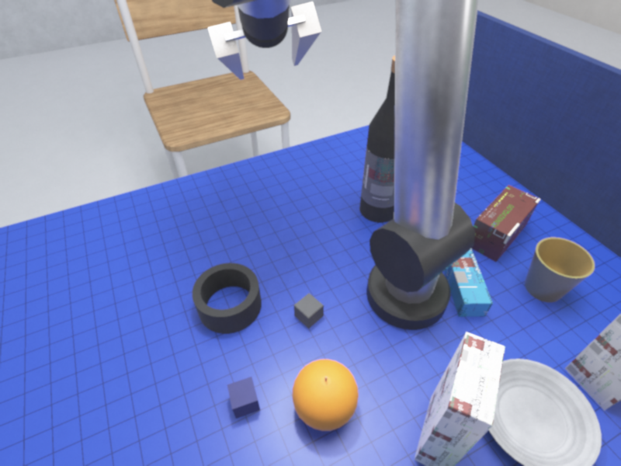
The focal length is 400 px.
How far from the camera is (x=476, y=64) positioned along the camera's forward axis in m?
0.97

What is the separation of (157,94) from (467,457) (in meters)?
1.47

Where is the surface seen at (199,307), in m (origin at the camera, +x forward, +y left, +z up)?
(0.581, 0.163, -0.110)

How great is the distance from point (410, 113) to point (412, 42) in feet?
0.23

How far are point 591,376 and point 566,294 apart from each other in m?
0.16

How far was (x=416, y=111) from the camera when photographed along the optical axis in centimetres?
41.0

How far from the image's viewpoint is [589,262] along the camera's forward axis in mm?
601

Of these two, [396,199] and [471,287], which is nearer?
[396,199]

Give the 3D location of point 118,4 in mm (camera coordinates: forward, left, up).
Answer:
(1257, 611, 727)

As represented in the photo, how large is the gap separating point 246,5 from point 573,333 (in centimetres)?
64.1

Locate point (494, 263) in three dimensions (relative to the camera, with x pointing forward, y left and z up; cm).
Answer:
(69.8, -32.4, -5.4)

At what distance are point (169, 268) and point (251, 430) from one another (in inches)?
12.52

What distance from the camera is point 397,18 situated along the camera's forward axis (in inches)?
14.94

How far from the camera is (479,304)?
1.960 ft

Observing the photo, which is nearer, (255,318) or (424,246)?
(424,246)

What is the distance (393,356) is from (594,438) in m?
0.25

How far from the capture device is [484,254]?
0.71 meters

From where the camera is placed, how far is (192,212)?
794 millimetres

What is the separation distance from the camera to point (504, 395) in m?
0.53

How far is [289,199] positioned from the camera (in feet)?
2.69

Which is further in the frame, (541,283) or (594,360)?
(541,283)
